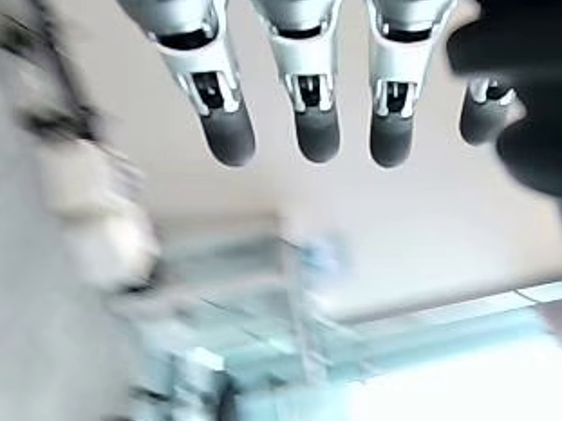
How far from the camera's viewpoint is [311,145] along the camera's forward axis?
185mm

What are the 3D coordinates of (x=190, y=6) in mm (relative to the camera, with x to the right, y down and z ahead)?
(-17, -40, 110)

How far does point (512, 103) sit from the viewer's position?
0.473ft

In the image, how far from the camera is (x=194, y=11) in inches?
4.40

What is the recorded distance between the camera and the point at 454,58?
0.072 m

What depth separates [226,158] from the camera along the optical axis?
0.564 ft

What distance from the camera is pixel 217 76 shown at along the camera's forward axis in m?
0.140

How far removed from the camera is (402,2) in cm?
10.4

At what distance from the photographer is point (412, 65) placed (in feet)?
0.467

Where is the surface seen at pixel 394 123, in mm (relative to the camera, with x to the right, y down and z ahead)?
(36, -27, 169)

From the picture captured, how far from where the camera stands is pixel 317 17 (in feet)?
0.406
